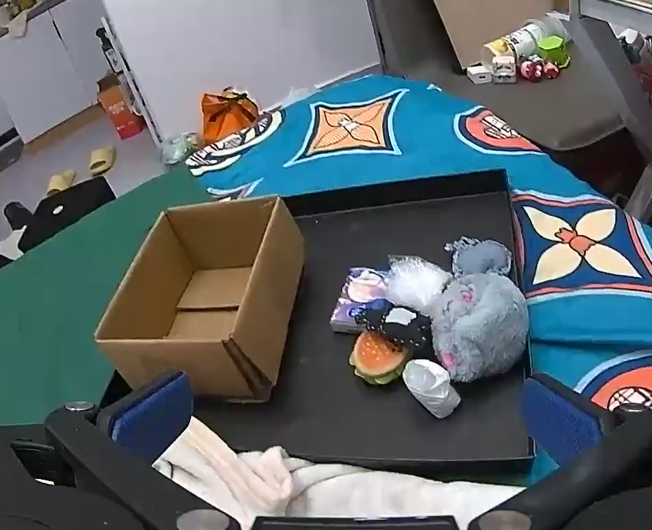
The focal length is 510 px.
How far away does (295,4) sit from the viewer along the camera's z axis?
1.70 m

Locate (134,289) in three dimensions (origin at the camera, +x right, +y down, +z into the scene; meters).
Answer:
(-0.203, 0.026, 0.518)

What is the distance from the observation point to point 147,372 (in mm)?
460

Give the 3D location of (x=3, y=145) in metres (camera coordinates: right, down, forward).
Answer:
(-2.195, -0.787, 2.911)

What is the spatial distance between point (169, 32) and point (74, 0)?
1265 mm

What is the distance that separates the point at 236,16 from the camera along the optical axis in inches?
64.73

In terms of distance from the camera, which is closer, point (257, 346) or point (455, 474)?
point (455, 474)

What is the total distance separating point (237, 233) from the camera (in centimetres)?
58.1

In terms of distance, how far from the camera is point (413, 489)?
0.34 metres

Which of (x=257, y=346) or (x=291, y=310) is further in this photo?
(x=291, y=310)

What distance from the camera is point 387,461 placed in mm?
368

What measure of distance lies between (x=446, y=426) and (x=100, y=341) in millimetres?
322

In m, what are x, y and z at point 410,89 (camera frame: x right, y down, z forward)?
(0.145, -0.304, 0.844)

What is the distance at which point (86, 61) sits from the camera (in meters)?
2.50

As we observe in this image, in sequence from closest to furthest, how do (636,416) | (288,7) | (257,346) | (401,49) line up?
(636,416)
(257,346)
(401,49)
(288,7)

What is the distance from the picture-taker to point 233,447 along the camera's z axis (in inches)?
17.52

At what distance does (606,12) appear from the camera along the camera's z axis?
0.43m

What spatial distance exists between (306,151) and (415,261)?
0.37m

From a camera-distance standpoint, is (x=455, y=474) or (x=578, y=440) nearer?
(x=578, y=440)

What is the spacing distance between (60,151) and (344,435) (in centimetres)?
268.0

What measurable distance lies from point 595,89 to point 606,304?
0.52 metres

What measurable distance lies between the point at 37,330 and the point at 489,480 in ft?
2.12

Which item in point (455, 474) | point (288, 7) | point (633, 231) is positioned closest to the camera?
point (455, 474)
